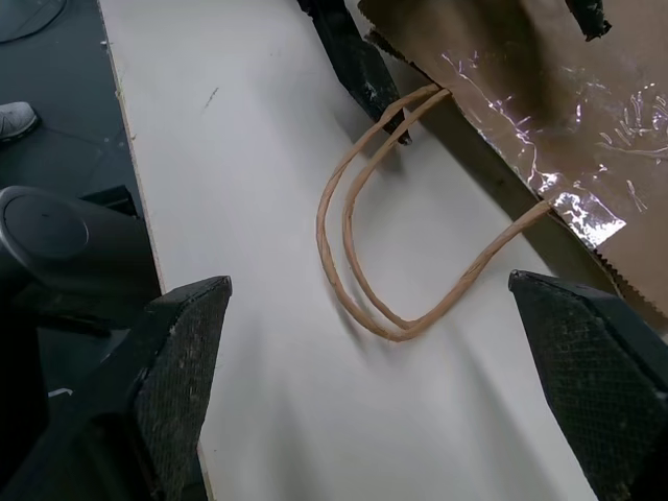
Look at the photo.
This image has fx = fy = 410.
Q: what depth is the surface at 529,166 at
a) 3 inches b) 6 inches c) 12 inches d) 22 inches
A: b) 6 inches
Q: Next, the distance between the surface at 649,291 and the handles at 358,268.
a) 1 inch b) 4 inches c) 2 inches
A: b) 4 inches
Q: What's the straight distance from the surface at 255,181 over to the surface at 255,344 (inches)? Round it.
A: 3 inches
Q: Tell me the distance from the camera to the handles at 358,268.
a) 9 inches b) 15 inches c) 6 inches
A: c) 6 inches
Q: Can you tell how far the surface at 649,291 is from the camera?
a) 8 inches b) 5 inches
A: b) 5 inches
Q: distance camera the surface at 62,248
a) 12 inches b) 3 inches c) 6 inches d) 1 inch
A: a) 12 inches
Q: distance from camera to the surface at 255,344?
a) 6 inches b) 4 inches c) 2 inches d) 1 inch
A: a) 6 inches
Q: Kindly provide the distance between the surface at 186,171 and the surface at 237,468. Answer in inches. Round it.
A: 5 inches
